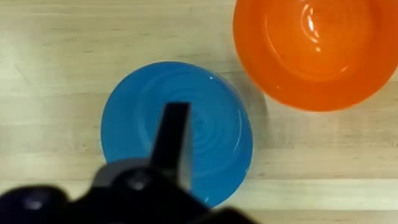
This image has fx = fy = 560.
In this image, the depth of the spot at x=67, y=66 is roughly forty-nine centimetres.
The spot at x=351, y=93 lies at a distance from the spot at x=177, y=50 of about fourteen centimetres.
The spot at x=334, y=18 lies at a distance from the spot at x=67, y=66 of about twenty-three centimetres.
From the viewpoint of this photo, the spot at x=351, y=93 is forty-two centimetres away.
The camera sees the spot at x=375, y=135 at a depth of forty-four centimetres.
